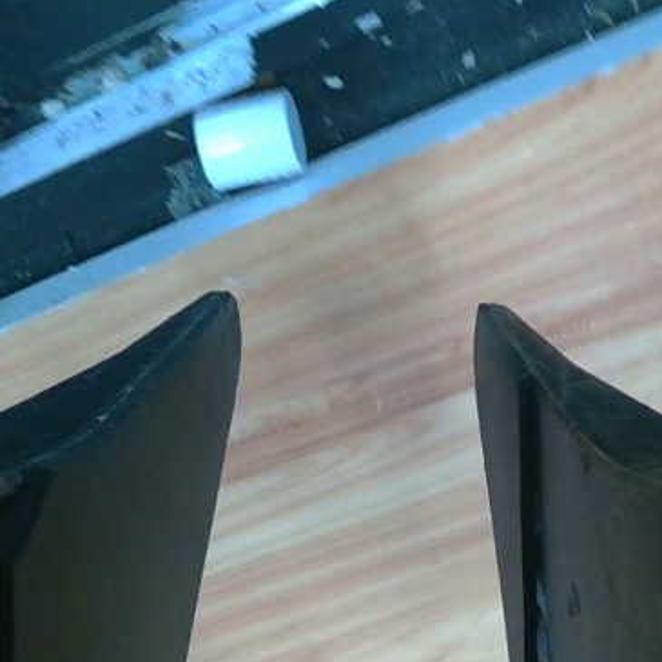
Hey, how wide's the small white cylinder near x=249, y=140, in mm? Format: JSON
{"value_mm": 23}
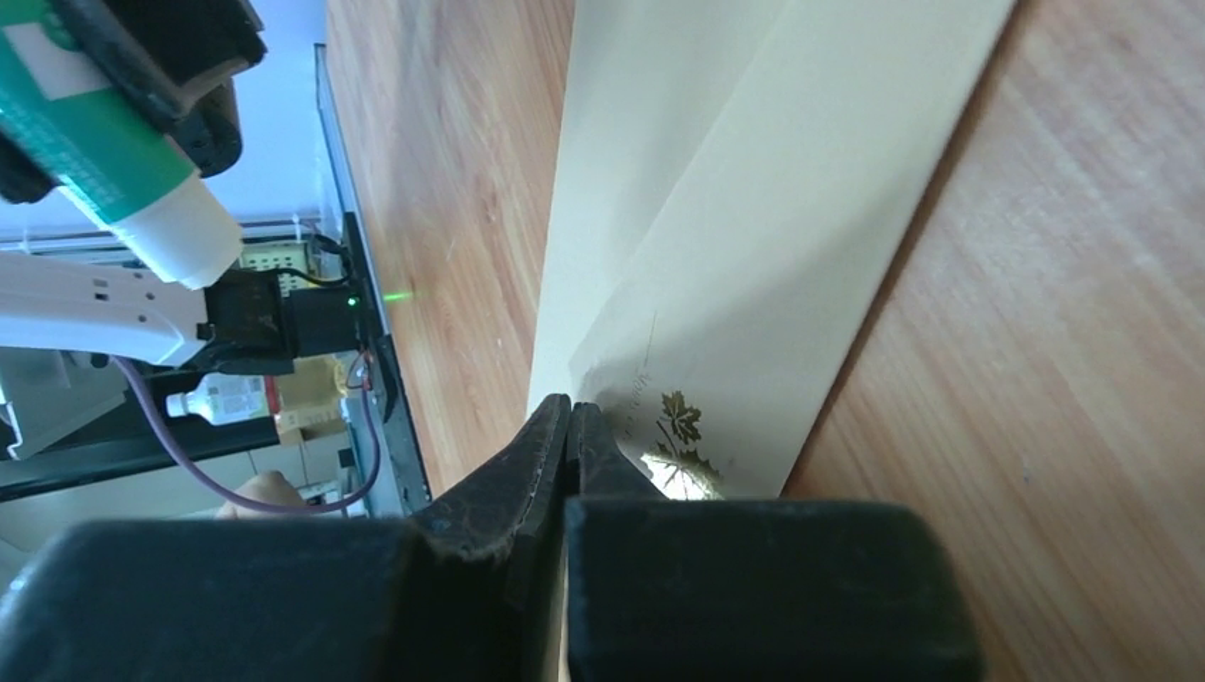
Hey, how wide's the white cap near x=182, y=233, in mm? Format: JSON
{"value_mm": 17}
